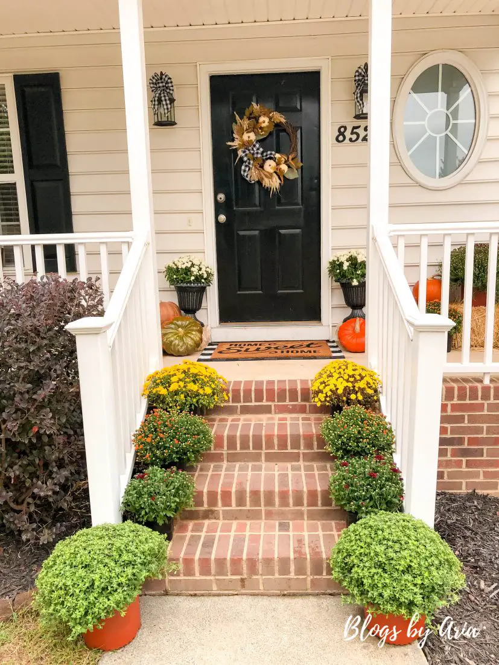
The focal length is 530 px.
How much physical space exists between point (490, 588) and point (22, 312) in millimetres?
2463

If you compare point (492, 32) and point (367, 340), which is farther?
point (492, 32)

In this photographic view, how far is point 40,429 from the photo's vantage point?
8.21 feet

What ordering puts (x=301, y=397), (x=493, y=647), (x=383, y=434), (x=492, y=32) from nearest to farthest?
(x=493, y=647) → (x=383, y=434) → (x=301, y=397) → (x=492, y=32)

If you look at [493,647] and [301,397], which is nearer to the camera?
[493,647]

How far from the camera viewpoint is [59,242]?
3.28 metres

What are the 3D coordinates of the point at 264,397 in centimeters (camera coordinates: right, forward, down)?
(9, 322, 39)

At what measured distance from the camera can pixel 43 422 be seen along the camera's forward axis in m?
2.50

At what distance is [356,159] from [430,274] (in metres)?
1.16

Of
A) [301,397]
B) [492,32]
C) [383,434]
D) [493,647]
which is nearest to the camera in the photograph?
[493,647]

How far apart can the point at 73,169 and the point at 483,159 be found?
3.40 meters

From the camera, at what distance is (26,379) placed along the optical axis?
2.55m

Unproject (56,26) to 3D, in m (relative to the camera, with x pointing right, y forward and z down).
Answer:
(-1.51, 4.19, -2.40)

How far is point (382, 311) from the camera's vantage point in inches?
122

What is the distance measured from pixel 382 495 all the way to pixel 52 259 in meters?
3.45

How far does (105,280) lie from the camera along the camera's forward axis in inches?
129

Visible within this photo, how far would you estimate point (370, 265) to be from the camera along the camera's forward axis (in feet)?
10.8

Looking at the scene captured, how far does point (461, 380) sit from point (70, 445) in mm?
2212

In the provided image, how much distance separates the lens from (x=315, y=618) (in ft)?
7.17

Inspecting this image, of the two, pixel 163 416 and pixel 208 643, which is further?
pixel 163 416

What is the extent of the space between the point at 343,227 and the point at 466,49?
1654 mm

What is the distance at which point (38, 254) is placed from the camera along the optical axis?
11.2ft

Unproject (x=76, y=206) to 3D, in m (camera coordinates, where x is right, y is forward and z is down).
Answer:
(-1.48, 4.58, -1.08)
